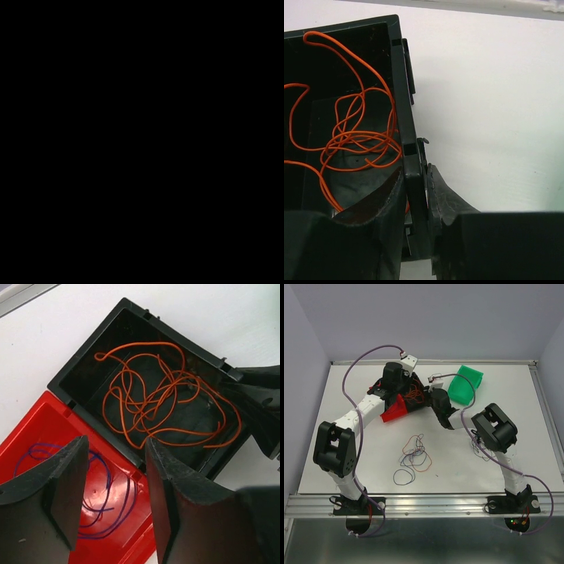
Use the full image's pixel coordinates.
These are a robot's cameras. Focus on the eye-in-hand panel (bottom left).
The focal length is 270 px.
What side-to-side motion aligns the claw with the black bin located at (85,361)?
3.5 centimeters left
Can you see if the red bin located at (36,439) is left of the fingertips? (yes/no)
yes
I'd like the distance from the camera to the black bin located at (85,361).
26.7 centimeters
